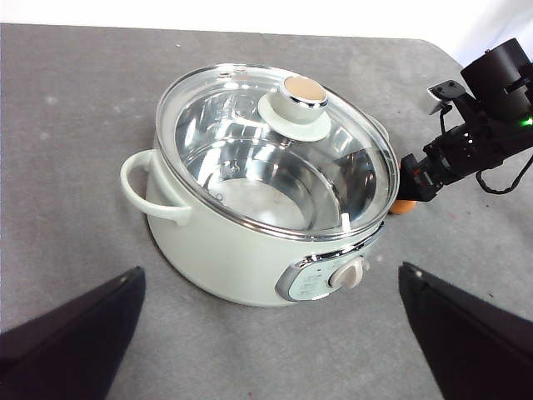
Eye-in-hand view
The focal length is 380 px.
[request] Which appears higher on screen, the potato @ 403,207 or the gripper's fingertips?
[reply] In the image, the potato @ 403,207 appears higher than the gripper's fingertips.
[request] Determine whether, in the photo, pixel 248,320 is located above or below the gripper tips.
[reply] In the photo, pixel 248,320 is below the gripper tips.
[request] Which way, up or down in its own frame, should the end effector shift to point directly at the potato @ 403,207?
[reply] For pointing at the potato @ 403,207, the required vertical shift in the end effector's frame is down.
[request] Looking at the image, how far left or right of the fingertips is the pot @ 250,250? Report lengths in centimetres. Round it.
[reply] 2 centimetres left to line up with the pot @ 250,250.
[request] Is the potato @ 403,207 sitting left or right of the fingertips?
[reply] Pretty sure it's right.
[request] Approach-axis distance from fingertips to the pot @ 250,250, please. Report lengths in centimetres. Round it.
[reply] The pot @ 250,250 is 15 centimetres ahead.
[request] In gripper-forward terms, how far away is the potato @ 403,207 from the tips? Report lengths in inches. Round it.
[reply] Around 15 inches forward.
